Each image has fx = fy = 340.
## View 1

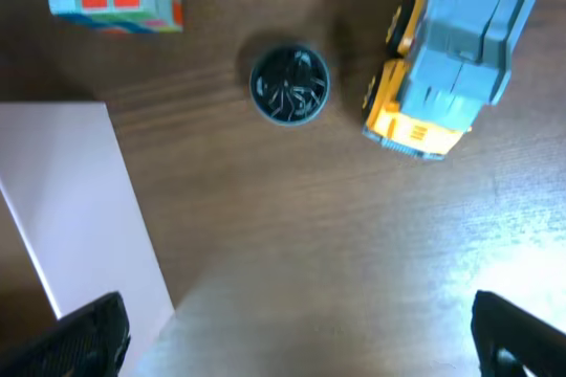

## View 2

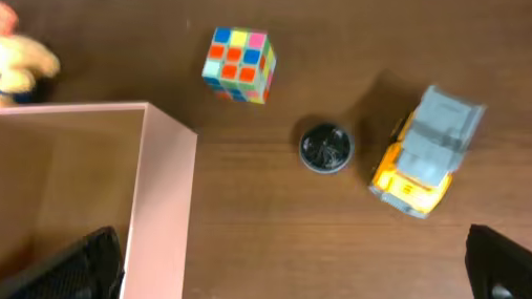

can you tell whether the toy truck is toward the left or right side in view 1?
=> Right.
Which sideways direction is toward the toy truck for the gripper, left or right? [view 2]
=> Right.
